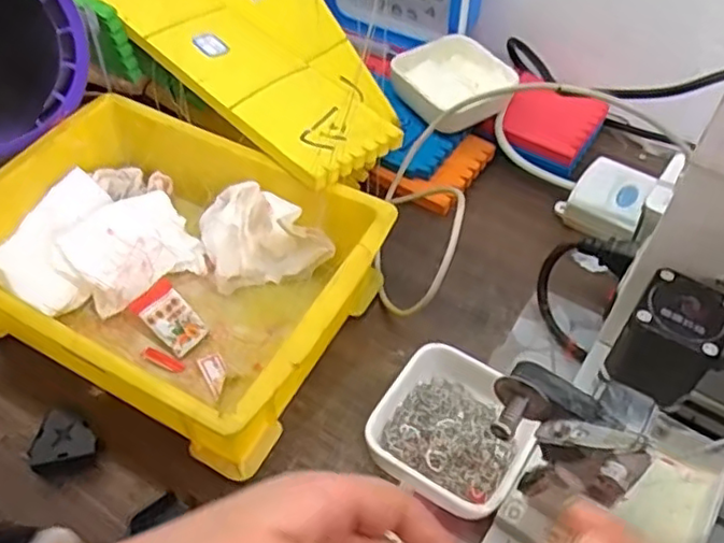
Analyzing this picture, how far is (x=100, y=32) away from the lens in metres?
0.507

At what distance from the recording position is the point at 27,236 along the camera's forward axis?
0.445 metres

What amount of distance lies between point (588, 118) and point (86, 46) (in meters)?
0.395

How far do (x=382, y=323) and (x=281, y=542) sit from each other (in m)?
0.229

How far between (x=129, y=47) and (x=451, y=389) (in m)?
0.368

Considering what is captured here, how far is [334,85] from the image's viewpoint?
50.8cm

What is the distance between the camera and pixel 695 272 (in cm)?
34.6

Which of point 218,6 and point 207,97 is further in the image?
point 218,6

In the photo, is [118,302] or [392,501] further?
[118,302]

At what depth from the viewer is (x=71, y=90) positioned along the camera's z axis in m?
0.487

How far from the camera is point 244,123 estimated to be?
45.5 cm

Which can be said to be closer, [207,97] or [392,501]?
[392,501]

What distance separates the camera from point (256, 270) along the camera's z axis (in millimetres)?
468

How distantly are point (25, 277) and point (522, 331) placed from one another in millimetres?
328

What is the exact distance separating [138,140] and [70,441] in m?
0.224

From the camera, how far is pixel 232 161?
464 mm

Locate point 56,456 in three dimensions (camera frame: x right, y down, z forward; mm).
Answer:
(-171, 104, 375)

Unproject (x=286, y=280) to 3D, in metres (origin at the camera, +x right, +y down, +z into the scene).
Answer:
(-0.053, 0.006, 0.469)

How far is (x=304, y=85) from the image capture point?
498 millimetres

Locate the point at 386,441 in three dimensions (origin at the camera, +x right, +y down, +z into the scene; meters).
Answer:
(0.014, 0.096, 0.385)

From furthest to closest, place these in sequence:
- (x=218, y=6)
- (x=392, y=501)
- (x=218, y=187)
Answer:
(x=218, y=6), (x=218, y=187), (x=392, y=501)

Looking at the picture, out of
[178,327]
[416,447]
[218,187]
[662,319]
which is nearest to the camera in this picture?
[662,319]

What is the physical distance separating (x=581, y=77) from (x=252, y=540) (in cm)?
46.4
